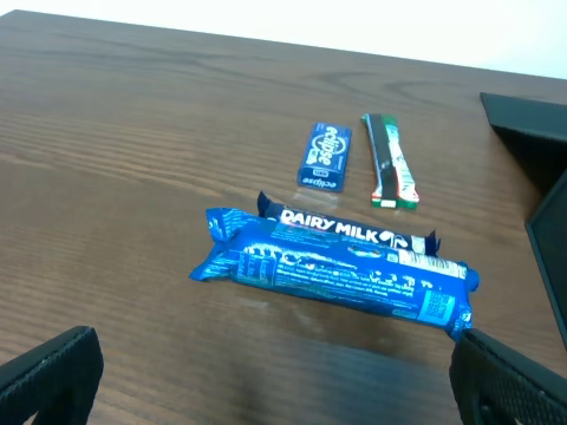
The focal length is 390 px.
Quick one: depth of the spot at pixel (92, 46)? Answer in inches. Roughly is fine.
Maybe 21 in.

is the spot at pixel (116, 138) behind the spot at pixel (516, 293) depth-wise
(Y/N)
Y.

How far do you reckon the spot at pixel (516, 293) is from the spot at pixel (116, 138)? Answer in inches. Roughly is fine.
I'd say 15 in.

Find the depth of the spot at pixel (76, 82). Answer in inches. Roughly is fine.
Roughly 18 in from the viewpoint.

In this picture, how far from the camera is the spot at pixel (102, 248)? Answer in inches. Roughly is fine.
It's about 11 in away.

